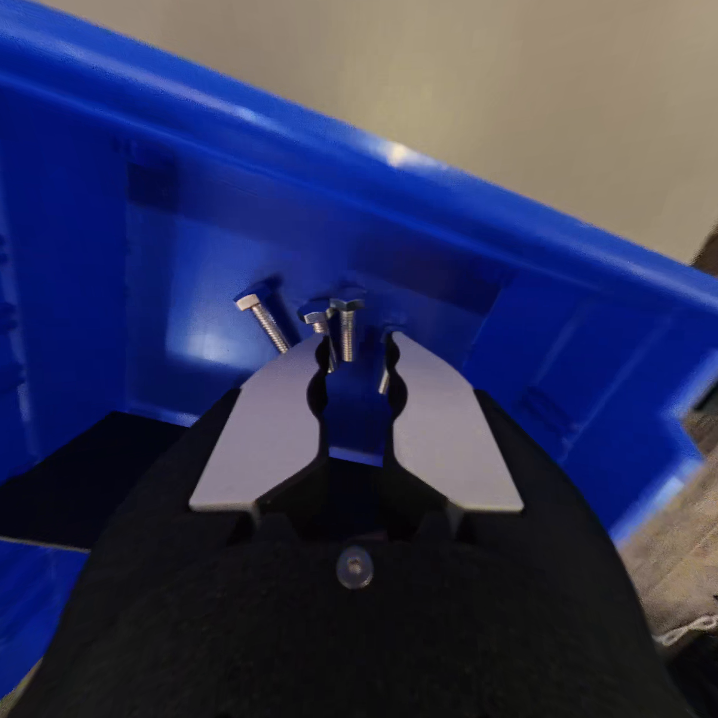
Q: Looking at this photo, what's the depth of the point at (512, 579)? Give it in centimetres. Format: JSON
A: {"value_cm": 4.8}
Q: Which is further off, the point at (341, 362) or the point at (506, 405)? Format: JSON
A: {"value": "point at (341, 362)"}
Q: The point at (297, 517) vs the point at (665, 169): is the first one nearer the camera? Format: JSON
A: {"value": true}
